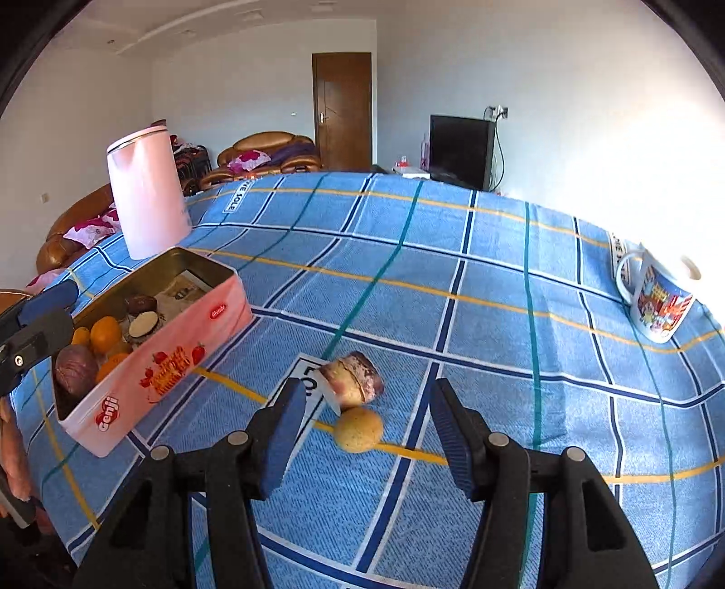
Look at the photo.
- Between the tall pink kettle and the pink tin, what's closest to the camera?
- the pink tin
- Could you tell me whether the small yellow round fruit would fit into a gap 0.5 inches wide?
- no
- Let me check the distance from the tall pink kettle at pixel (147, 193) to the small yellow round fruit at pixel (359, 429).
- around 18.2 inches
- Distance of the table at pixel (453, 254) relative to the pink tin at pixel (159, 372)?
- around 12.6 inches
